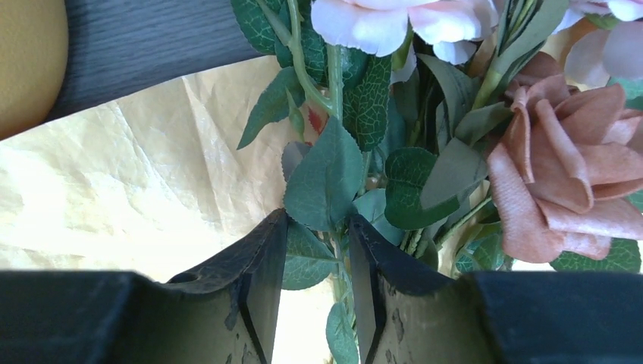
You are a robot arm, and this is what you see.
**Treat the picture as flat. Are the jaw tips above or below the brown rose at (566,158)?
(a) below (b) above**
a

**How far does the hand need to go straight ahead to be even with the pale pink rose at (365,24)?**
17 millimetres

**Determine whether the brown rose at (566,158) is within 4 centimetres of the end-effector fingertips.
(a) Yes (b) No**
b

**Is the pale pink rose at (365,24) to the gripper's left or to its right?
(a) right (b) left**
a

